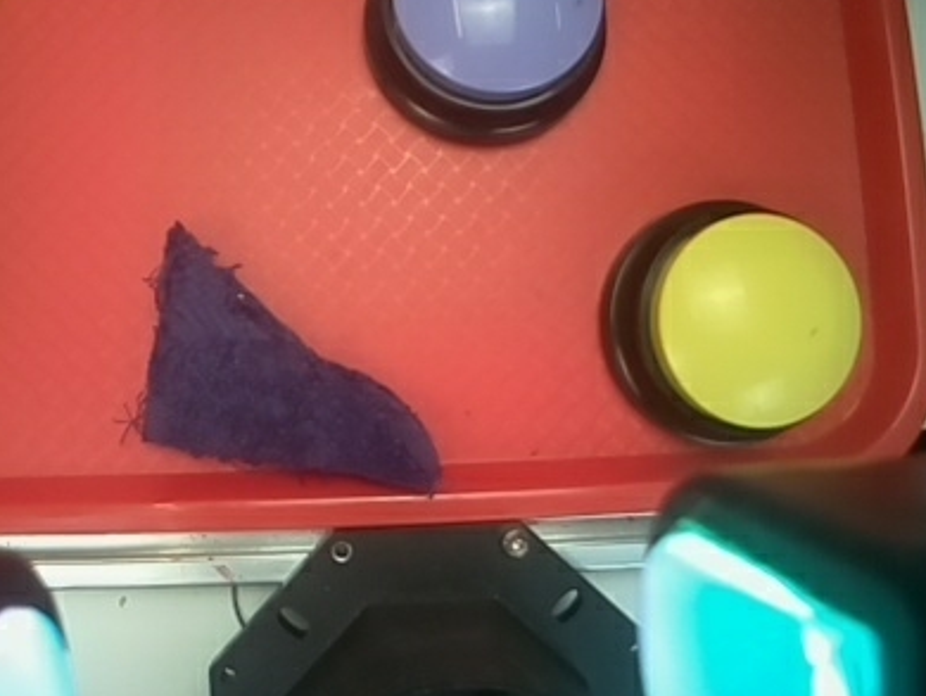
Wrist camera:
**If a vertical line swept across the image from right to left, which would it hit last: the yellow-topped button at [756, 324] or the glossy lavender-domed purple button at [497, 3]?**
The glossy lavender-domed purple button.

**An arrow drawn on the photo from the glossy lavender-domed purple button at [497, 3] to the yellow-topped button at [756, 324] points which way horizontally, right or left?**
Right.

